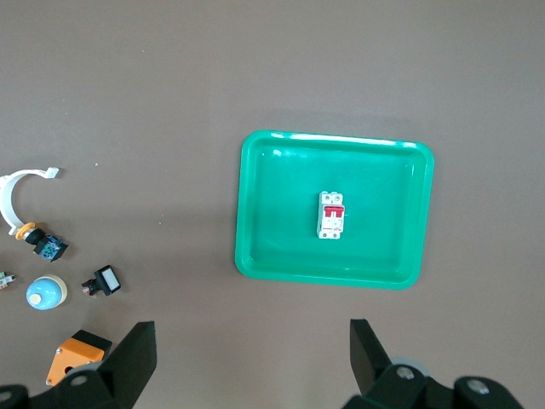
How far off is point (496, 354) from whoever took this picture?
24.5 in
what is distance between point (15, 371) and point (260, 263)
21.7 in
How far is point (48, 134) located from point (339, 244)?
22.6 in
